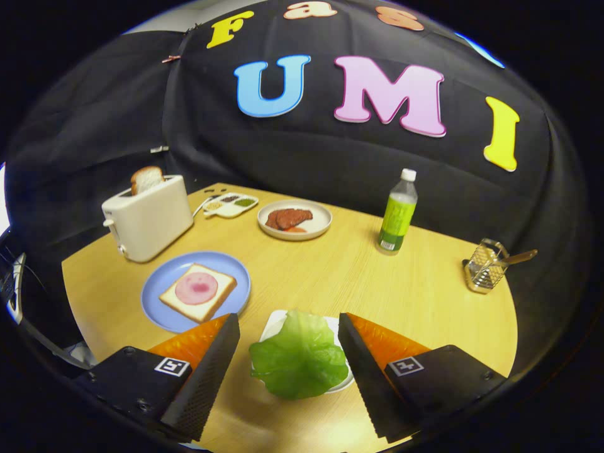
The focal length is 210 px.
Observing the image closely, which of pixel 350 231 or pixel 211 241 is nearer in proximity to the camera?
pixel 211 241

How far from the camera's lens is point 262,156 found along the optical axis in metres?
0.756

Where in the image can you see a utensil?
(486, 265)

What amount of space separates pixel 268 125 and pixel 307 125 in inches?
6.22

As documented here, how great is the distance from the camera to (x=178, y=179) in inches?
17.01

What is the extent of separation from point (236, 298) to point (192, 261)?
0.449 feet

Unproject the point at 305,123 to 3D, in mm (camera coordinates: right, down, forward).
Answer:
(15, -400, 614)

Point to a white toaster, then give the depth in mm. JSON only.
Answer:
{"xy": [146, 218], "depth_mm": 346}

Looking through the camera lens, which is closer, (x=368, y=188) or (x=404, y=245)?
(x=404, y=245)

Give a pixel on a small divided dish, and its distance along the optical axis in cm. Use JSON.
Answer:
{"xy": [229, 204], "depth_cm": 62.8}

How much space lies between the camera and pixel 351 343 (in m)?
0.103

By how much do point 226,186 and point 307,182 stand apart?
373 millimetres

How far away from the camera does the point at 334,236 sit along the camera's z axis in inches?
20.29

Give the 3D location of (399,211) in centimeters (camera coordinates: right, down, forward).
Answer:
(19.9, -3.8, 39.0)

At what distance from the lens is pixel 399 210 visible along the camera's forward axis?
15.32 inches

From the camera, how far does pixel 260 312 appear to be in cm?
29.5

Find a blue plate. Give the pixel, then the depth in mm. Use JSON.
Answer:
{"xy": [153, 301], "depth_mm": 264}

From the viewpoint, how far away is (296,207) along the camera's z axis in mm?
629

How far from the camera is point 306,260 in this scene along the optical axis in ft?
1.390

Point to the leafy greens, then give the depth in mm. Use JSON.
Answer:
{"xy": [300, 357], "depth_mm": 196}

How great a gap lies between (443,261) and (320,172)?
0.504 meters

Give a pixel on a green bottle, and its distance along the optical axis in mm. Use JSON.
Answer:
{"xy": [398, 212], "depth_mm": 392}

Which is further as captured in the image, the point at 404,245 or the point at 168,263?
the point at 404,245
